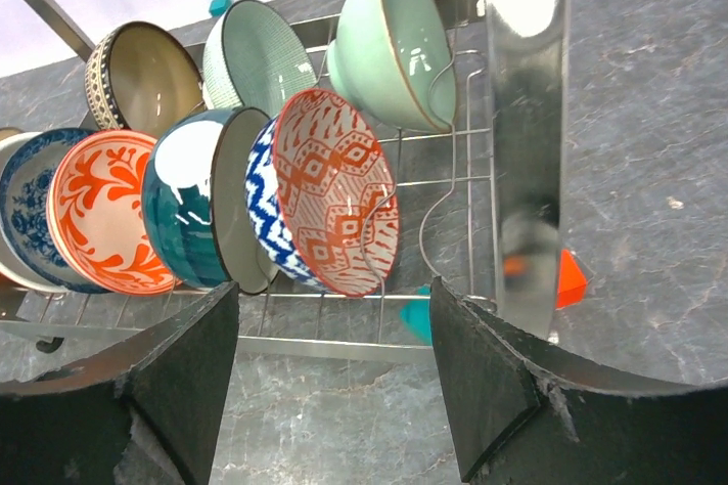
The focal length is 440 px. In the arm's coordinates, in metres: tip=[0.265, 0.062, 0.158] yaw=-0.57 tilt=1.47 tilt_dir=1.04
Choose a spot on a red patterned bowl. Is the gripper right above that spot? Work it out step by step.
Red patterned bowl: pixel (95, 190)
Going straight down, the gripper lands at: (411, 395)
Gap right in the picture ≈ -0.182 m
Gap up in the picture ≈ 0.120 m
Picture right, in the arm's axes = (cos(yaw), sin(yaw)) = (cos(-0.57), sin(-0.57)) = (0.842, -0.540)
Picture up, in the arm's axes = (-sin(yaw), cos(yaw)) = (0.540, 0.842)
Move = gap right × picture right + gap up × picture up = -0.182 × (0.842, -0.540) + 0.120 × (0.540, 0.842) = (-0.088, 0.199) m
Goal = tip + move = (0.265, 0.062) + (-0.088, 0.199) = (0.177, 0.261) m
Length of the move = √((-0.088)² + 0.199²) = 0.218 m
Lined up (within 0.02 m)? 0.218 ≥ 0.02, so no
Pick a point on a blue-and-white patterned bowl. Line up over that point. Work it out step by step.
Blue-and-white patterned bowl: pixel (272, 233)
Going straight down, the gripper lands at: (411, 395)
Gap right in the picture ≈ -0.041 m
Gap up in the picture ≈ 0.050 m
Picture right, in the arm's axes = (cos(yaw), sin(yaw)) = (cos(-0.57), sin(-0.57)) = (0.842, -0.540)
Picture up, in the arm's axes = (-sin(yaw), cos(yaw)) = (0.540, 0.842)
Move = gap right × picture right + gap up × picture up = -0.041 × (0.842, -0.540) + 0.050 × (0.540, 0.842) = (-0.008, 0.064) m
Goal = tip + move = (0.265, 0.062) + (-0.008, 0.064) = (0.257, 0.126) m
Length of the move = √((-0.008)² + 0.064²) = 0.064 m
Lined up to begin with (within 0.02 m)? 0.064 ≥ 0.02, so no
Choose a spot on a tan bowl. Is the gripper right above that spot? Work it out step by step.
Tan bowl: pixel (143, 80)
Going straight down, the gripper lands at: (411, 395)
Gap right in the picture ≈ -0.196 m
Gap up in the picture ≈ 0.260 m
Picture right, in the arm's axes = (cos(yaw), sin(yaw)) = (cos(-0.57), sin(-0.57)) = (0.842, -0.540)
Picture up, in the arm's axes = (-sin(yaw), cos(yaw)) = (0.540, 0.842)
Move = gap right × picture right + gap up × picture up = -0.196 × (0.842, -0.540) + 0.260 × (0.540, 0.842) = (-0.025, 0.325) m
Goal = tip + move = (0.265, 0.062) + (-0.025, 0.325) = (0.240, 0.387) m
Length of the move = √((-0.025)² + 0.325²) = 0.326 m
Lined up (within 0.02 m)? 0.326 ≥ 0.02, so no
